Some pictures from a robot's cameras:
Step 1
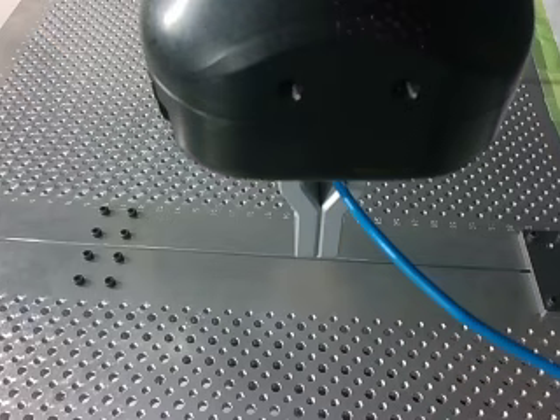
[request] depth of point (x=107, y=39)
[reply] 0.800 m.
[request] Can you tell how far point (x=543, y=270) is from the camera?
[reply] 0.532 m.
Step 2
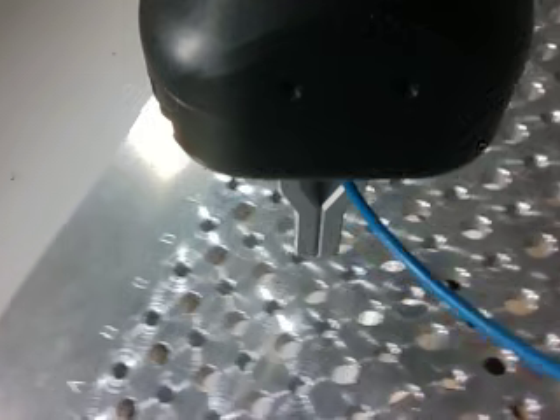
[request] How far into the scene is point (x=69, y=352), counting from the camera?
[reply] 0.191 m.
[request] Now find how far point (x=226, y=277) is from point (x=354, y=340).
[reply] 0.052 m.
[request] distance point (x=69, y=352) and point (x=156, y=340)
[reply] 0.034 m.
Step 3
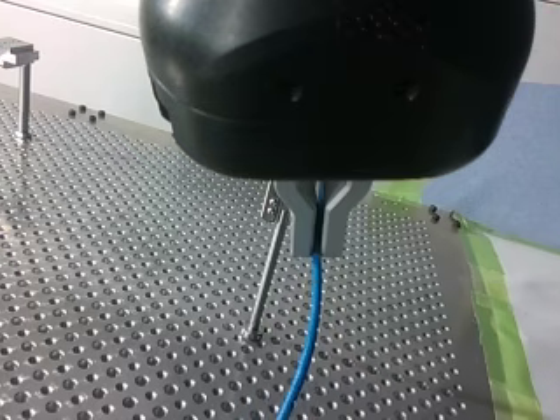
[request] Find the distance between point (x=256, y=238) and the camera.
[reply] 0.562 m.
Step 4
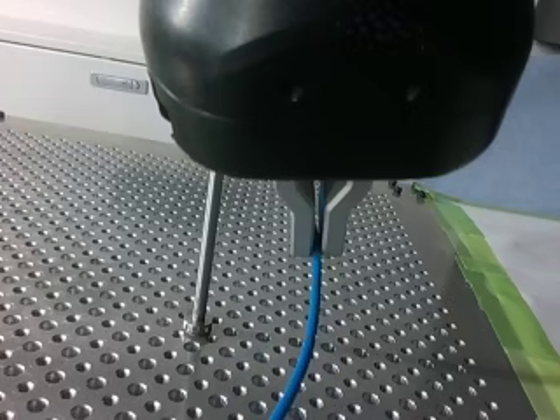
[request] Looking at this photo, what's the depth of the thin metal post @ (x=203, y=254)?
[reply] 0.295 m.
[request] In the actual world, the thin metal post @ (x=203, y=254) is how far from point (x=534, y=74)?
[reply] 0.963 m.
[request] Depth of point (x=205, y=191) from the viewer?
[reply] 0.540 m.
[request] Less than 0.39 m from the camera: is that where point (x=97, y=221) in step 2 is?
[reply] Yes.
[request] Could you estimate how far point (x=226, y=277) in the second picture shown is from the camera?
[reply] 0.191 m.
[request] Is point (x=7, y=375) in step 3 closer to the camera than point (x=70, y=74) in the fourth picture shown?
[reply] Yes.
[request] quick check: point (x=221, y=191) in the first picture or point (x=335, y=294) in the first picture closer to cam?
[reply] Point (x=335, y=294) in the first picture.
